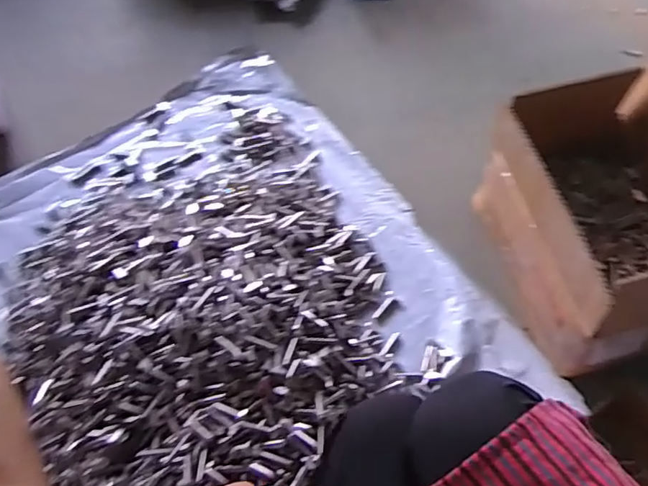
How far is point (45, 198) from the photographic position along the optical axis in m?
1.113

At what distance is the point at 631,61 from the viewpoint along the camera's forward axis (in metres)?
1.175

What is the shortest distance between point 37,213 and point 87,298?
0.308m

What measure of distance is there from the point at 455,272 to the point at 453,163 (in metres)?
0.219

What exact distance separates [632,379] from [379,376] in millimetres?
364

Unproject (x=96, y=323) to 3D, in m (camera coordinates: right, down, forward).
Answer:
(-0.324, 0.119, 0.847)

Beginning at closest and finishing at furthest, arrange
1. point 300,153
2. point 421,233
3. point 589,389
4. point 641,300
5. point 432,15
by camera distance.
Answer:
point 641,300
point 589,389
point 421,233
point 300,153
point 432,15

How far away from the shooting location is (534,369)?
2.714 feet

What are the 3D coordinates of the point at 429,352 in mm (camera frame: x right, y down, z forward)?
(167, 173, 858)

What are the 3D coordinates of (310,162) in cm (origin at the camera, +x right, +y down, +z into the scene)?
(-2.1, -15.0, 108.4)

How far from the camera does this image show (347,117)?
1135mm

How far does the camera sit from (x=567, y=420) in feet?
1.166

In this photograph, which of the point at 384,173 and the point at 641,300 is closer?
the point at 641,300

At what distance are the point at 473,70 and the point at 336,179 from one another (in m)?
0.354

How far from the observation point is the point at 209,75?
1.226 meters

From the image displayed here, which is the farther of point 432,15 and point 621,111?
point 432,15

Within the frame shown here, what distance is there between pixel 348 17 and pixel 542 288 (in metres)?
0.811

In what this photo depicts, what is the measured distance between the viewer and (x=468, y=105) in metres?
1.075

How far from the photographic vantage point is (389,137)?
3.578 feet

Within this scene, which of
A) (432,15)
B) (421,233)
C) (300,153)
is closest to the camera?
(421,233)

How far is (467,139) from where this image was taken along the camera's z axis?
41.06 inches

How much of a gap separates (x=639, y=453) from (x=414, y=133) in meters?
0.676
